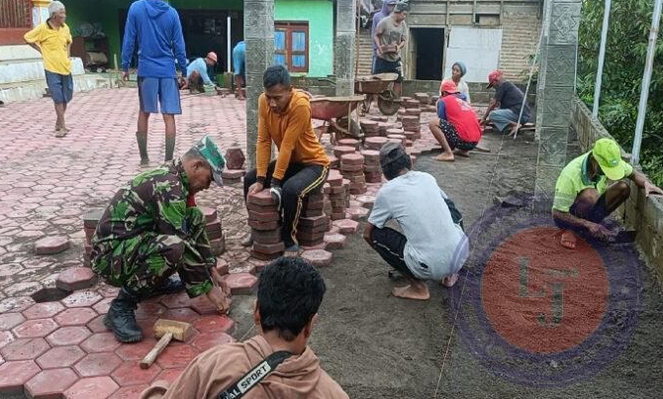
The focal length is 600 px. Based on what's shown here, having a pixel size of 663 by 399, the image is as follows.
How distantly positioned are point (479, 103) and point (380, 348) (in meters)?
11.3

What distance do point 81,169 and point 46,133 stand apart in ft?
8.41

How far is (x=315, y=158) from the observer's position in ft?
15.8

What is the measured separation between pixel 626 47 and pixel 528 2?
955cm

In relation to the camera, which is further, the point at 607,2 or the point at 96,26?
the point at 96,26

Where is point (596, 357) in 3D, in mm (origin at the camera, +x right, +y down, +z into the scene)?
(1509, 903, 3423)

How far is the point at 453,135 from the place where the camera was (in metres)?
8.35

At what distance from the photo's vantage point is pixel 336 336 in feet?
11.9

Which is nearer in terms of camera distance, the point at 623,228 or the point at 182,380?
the point at 182,380

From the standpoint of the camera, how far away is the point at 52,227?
16.6 feet

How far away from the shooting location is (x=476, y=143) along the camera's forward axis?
8.38 m

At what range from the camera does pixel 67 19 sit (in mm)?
17458

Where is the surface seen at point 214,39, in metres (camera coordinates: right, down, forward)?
(-3.70, -5.06, 19.02)

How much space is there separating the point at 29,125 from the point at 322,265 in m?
6.93

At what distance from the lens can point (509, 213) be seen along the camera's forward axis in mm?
6082

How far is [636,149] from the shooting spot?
19.0ft

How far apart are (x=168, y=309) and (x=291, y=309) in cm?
229

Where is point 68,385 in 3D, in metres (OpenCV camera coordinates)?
(-1.29, 0.92, 2.97)

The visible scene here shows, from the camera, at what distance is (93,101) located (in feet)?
41.4

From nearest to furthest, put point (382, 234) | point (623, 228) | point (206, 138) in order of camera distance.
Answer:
point (206, 138)
point (382, 234)
point (623, 228)

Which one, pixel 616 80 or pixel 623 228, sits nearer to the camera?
pixel 623 228

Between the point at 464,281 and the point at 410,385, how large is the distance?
55.7 inches

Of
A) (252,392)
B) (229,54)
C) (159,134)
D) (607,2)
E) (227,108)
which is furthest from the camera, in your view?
(229,54)
